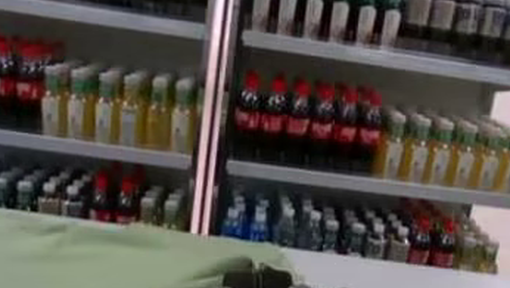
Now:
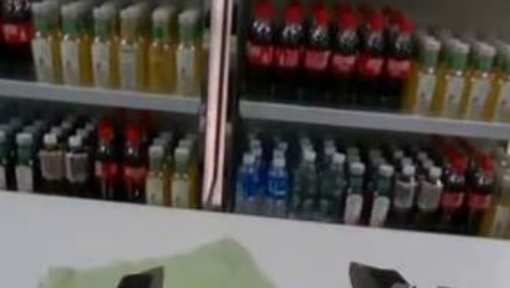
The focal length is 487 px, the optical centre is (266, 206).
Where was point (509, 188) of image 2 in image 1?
[469, 248]
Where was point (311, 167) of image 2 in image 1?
[290, 223]
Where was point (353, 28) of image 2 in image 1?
[330, 101]
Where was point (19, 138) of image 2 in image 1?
[20, 185]
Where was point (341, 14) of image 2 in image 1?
[320, 88]
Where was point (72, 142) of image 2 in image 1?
[70, 191]
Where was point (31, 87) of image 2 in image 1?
[36, 139]
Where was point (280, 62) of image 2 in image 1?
[265, 127]
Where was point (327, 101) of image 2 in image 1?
[306, 163]
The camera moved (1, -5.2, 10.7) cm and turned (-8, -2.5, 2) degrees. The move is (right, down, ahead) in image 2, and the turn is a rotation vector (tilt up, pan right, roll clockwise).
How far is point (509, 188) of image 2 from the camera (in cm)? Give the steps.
In image 1: (469, 248)
Lens distortion: small
Without the rotation = (469, 248) rotated by (8, 2.5, -2) degrees = (494, 172)
Parallax in y = 172 - 188 = -16 px
Pixels from centre = 172 - 206 = -34 px
Depth = (focal length * move down - pixels from centre * move ahead) / parallax = (487 * (-5.2) - (-34) * 10.7) / (-16) = (-2532.4 - (-363.8)) / (-16) = -2168.6 / (-16) = 135.5 cm
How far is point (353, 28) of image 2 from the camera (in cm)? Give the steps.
In image 1: (330, 101)
Lens distortion: small
Without the rotation = (330, 101) rotated by (8, 2.5, -2) degrees = (350, 23)
Parallax in y = 23 - 28 = -5 px, too small to triangulate
Depth by eye: about 124.7 cm
